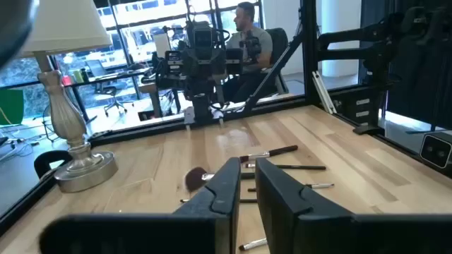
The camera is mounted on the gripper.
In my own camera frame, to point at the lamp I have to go up.
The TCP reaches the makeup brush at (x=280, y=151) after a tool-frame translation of 101 mm to the right, 156 mm down and 347 mm forward.
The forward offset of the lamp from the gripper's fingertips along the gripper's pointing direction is 308 mm.
